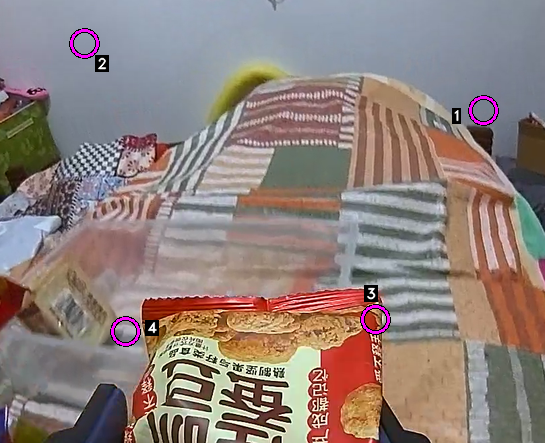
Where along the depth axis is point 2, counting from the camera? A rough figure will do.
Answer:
roughly 156 centimetres
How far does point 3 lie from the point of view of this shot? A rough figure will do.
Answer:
roughly 12 centimetres
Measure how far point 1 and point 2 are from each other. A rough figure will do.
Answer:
roughly 167 centimetres
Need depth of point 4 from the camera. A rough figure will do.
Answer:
roughly 33 centimetres
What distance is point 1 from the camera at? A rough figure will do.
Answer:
roughly 150 centimetres
